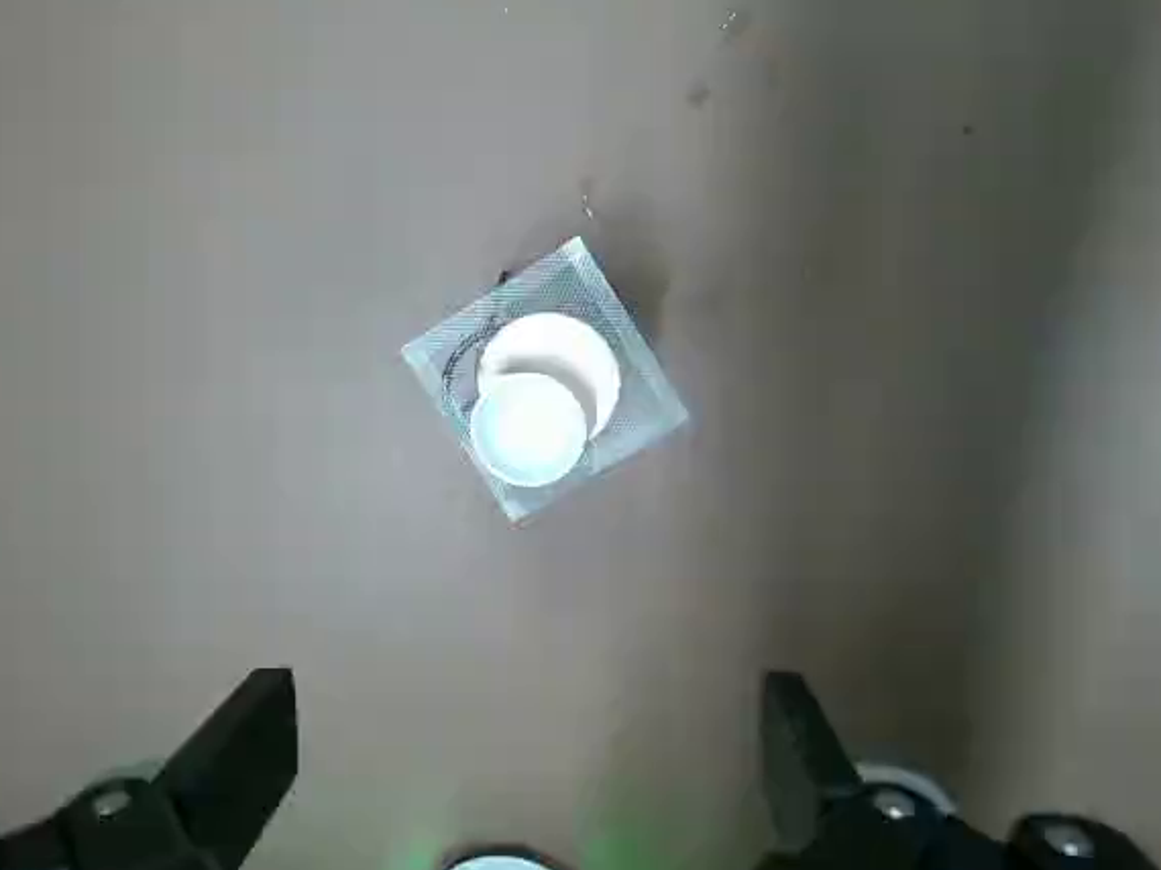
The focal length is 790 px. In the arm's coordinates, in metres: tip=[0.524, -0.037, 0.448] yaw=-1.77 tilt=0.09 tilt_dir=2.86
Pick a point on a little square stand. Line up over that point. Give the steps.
Little square stand: at (638, 416)
Spot straight below the gripper: (574, 402)
Error right in the image ≈ 0.038 m
Error up in the image ≈ -0.012 m
Image right, in the arm's axes = (cos(yaw), sin(yaw)) = (cos(-1.77), sin(-1.77)) = (-0.198, -0.980)
Image up, in the arm's axes = (-sin(yaw), cos(yaw)) = (0.980, -0.198)
Move = error right * image right + error up * image up = 0.038 * (-0.198, -0.980) + (-0.012) * (0.980, -0.198) = (-0.019, -0.035) m
New position = tip + move = (0.524, -0.037) + (-0.019, -0.035) = (0.505, -0.072) m
Distance to move = sqrt((-0.019)^2 + (-0.035)^2) = 0.040 m
Lined up before moving (within 0.02 m)? 0.040 >= 0.02, so no
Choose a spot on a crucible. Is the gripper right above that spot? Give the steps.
Crucible: at (538, 396)
Spot straight below the gripper: (574, 402)
Error right in the image ≈ -0.020 m
Error up in the image ≈ 0.004 m
Image right, in the arm's axes = (cos(yaw), sin(yaw)) = (cos(-1.77), sin(-1.77)) = (-0.198, -0.980)
Image up, in the arm's axes = (-sin(yaw), cos(yaw)) = (0.980, -0.198)
Move = error right * image right + error up * image up = -0.020 * (-0.198, -0.980) + 0.004 * (0.980, -0.198) = (0.008, 0.019) m
New position = tip + move = (0.524, -0.037) + (0.008, 0.019) = (0.532, -0.018) m
Distance to move = sqrt(0.008^2 + 0.019^2) = 0.021 m
Lined up (within 0.02 m)? 0.021 >= 0.02, so no
